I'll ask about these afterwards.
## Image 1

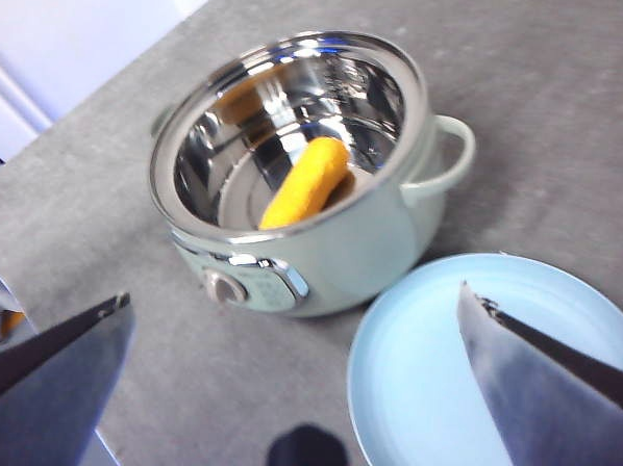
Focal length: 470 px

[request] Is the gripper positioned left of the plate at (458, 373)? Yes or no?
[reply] yes
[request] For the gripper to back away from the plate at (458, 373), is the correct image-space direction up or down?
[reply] up
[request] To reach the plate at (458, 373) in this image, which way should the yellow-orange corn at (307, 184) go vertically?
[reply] down
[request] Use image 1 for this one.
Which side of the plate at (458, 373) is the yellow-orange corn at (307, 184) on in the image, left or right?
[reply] left
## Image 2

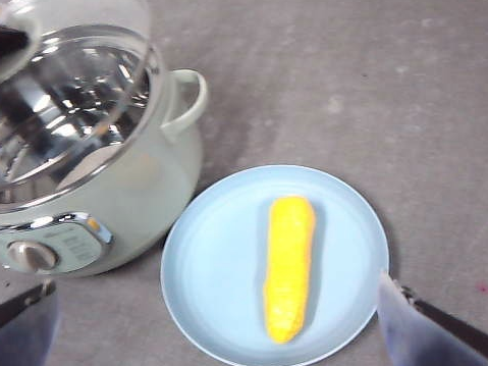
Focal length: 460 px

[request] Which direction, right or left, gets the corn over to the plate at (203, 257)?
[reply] left
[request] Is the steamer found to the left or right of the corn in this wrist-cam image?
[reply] left
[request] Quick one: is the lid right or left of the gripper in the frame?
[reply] left
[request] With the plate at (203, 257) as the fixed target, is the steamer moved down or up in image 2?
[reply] down
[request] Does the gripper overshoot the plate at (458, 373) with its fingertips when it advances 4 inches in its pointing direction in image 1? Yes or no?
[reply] no
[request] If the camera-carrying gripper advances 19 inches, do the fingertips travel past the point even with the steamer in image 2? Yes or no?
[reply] yes
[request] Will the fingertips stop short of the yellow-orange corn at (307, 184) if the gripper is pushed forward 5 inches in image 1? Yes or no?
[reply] yes
